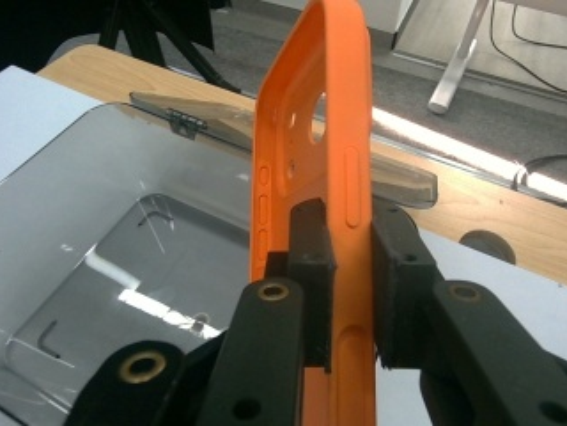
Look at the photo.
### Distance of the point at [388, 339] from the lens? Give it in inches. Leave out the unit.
3.1

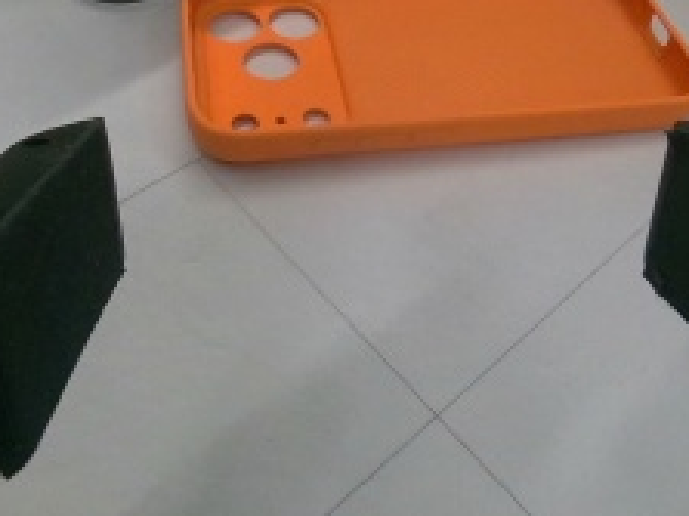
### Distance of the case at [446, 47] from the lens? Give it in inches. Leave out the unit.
8.2

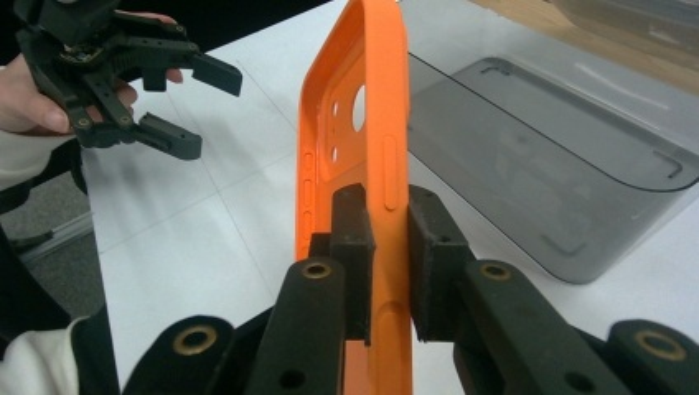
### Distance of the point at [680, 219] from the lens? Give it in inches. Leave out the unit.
9.6

